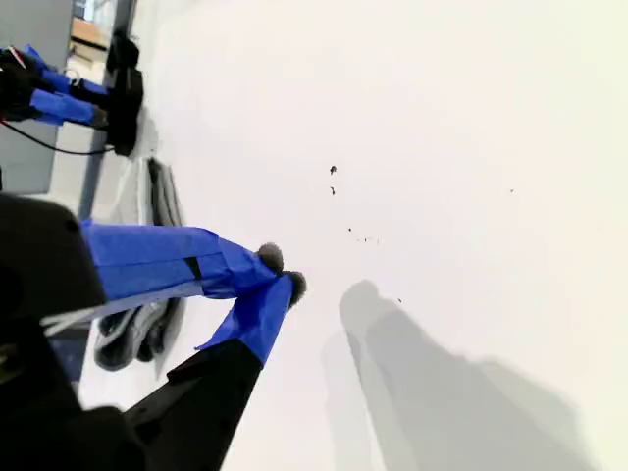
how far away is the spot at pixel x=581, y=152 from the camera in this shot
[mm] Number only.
95
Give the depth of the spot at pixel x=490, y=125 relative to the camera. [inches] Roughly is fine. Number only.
5
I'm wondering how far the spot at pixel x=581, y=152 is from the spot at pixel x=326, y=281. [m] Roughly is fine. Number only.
0.10
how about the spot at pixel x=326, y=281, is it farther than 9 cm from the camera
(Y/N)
Y
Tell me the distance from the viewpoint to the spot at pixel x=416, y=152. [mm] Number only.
136
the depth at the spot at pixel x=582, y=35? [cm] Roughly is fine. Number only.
10
